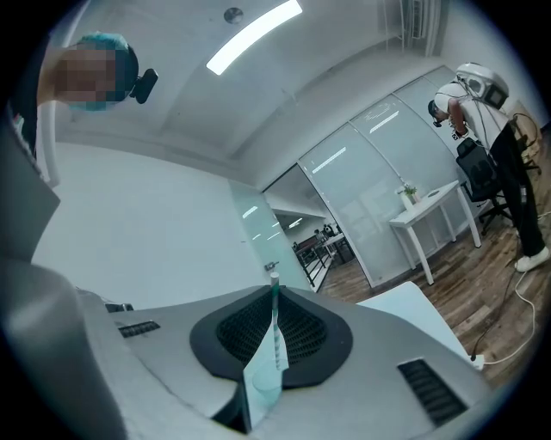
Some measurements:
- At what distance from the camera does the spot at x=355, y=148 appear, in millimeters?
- 1610 mm
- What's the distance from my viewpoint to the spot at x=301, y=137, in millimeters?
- 2049 mm
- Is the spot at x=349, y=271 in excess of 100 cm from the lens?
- yes
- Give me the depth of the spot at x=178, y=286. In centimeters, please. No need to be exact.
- 75 cm
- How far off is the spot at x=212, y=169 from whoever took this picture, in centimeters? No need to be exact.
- 207 cm
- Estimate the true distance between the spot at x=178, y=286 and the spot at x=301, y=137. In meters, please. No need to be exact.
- 2.60 m
